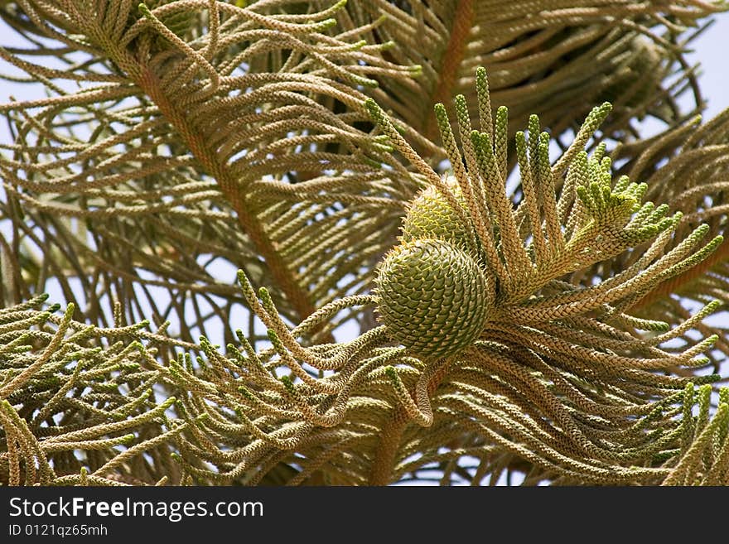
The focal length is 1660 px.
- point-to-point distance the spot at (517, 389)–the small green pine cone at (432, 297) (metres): 0.18
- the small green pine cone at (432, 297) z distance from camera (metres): 1.34
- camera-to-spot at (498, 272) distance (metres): 1.38
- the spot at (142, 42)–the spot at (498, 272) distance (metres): 0.51
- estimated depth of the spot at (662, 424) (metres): 1.40
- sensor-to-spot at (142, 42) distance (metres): 1.69
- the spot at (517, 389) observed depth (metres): 1.47
